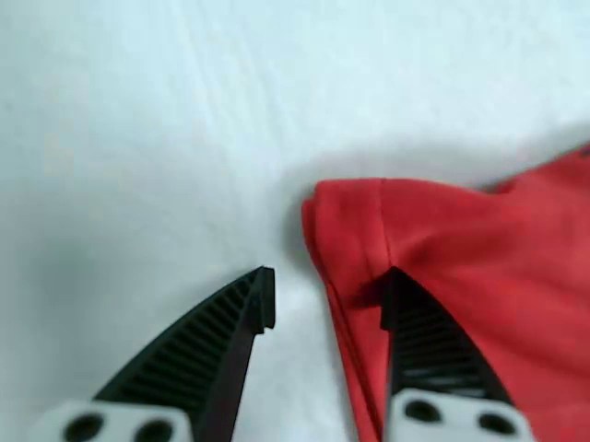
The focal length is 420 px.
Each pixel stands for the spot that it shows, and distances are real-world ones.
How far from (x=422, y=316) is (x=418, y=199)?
44 millimetres

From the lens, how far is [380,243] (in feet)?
0.44

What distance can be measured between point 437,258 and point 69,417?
111 mm

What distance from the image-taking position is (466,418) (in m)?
0.07

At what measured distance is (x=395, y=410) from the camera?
74 mm

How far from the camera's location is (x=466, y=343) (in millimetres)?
92

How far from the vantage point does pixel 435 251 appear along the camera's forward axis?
138 millimetres

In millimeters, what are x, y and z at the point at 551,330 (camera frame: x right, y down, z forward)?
(91, 39, 144)

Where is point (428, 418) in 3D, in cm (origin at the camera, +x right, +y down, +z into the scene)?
(2.6, 3.7, 7.6)

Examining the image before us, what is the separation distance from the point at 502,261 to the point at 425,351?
6.4 cm

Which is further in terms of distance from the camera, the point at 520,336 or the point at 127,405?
the point at 520,336

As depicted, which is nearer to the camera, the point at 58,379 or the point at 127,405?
the point at 127,405

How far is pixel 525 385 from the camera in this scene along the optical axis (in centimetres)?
15.2

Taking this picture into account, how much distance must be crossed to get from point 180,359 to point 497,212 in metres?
0.10

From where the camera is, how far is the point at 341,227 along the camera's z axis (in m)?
0.14

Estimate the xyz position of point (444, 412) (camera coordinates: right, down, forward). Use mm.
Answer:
(28, 34, 73)

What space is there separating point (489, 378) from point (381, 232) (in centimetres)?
6.0

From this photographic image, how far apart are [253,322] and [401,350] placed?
0.04m

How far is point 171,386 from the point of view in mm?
84

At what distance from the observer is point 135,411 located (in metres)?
0.07
